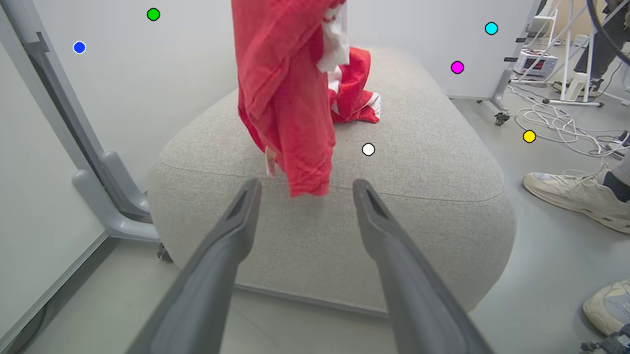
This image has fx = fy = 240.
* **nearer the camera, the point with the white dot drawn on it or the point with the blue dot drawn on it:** point with the white dot drawn on it
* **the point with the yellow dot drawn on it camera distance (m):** 1.141
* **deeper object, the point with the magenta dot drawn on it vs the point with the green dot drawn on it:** point with the magenta dot drawn on it
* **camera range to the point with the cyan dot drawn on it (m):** 1.155
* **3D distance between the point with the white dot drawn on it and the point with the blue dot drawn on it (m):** 0.615
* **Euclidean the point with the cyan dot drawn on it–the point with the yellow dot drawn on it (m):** 0.566
